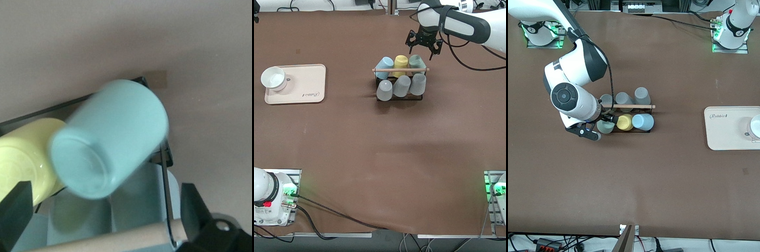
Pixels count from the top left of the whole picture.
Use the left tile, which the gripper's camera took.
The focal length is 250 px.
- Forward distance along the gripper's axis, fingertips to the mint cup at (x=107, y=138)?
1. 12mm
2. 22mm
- 2.
